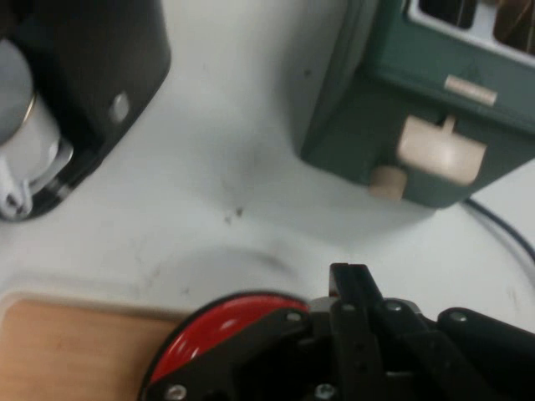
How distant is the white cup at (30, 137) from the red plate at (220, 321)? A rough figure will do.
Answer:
17 cm
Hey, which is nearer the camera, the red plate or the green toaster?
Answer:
the green toaster
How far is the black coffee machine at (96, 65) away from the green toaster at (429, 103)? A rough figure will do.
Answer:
20 cm
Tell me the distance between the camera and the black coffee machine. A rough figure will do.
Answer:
32 cm
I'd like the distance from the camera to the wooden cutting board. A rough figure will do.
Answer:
36 cm
